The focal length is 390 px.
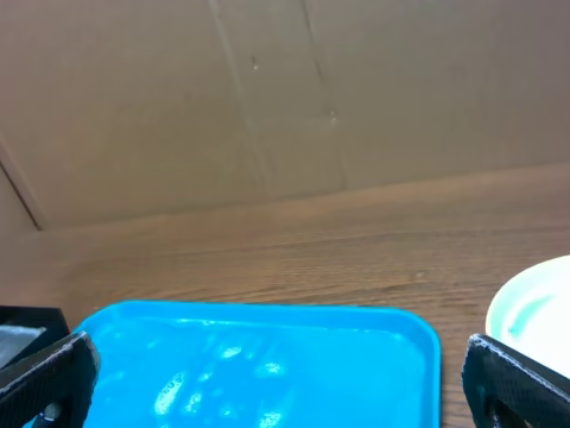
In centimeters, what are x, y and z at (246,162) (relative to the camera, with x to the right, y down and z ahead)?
(-6.9, -9.2, 68.3)

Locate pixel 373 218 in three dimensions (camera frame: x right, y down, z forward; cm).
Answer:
(12.1, 0.6, 53.3)

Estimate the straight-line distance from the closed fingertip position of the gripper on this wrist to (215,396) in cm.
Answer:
27.1

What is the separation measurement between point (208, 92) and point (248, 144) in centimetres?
10.9

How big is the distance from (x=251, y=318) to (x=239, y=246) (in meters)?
0.184

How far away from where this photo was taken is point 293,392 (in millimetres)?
310

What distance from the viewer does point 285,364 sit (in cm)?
33.9

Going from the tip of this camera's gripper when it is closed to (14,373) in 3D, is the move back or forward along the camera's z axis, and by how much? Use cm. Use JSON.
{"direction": "back", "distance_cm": 2.6}

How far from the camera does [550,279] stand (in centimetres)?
31.4

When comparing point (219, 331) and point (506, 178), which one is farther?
point (506, 178)

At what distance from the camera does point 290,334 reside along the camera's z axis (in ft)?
1.219

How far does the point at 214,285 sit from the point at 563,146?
1.628ft

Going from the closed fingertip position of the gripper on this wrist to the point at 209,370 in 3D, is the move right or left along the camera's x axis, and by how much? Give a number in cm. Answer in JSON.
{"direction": "left", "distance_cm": 6.9}

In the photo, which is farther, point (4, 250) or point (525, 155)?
point (4, 250)

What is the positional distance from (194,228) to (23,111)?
18.95 inches

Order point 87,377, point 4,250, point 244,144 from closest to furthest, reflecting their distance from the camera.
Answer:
point 87,377
point 244,144
point 4,250

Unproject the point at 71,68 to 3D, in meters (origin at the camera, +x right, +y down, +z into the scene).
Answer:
(-0.401, -0.274, 0.711)

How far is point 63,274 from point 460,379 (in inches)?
25.63

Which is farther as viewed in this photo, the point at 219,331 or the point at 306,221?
the point at 306,221

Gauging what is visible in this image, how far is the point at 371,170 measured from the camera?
616 millimetres

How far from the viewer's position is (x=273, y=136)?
0.643 m

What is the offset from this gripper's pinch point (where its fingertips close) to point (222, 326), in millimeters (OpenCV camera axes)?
(-65, 85, 316)

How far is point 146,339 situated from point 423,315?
0.966 ft

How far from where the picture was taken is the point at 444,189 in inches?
21.61

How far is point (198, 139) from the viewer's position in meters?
0.694

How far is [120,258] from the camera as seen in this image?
66.0 cm

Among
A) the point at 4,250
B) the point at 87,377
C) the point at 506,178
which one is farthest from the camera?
the point at 4,250
